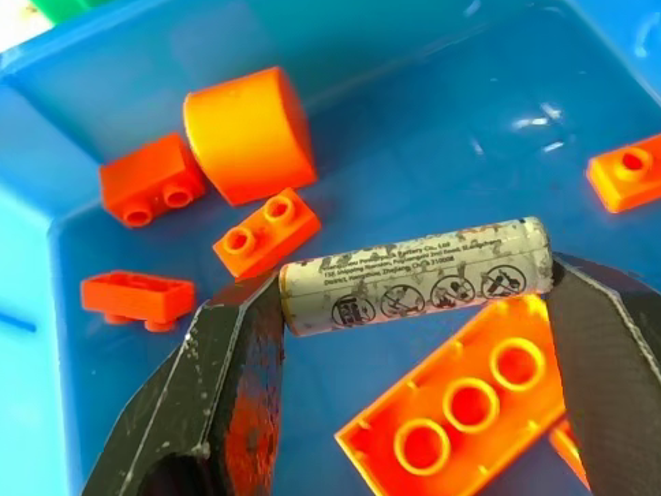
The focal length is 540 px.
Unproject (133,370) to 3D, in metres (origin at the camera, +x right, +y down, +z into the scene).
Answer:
(-0.060, 0.038, 0.168)

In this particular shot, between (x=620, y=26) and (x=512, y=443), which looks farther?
(x=620, y=26)

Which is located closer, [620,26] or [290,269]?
[290,269]

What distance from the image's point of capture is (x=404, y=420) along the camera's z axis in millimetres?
127

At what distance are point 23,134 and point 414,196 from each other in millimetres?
123

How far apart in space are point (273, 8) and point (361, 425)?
12.1 centimetres

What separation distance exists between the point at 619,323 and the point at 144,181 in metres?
0.155

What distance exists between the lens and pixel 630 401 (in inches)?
2.60

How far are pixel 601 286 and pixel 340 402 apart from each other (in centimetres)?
8.4

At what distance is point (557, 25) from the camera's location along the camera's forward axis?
0.596ft

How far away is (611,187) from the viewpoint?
0.143m

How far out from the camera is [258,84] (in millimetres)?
162

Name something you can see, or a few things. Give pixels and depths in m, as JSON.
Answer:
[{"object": "silver-grey battery", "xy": [415, 278], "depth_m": 0.094}]

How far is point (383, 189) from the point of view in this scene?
0.173 m

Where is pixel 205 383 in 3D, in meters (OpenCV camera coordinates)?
(-0.015, 0.017, 0.067)

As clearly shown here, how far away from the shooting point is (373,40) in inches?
7.11

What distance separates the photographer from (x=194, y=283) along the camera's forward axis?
176 mm

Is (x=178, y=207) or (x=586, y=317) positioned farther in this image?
(x=178, y=207)
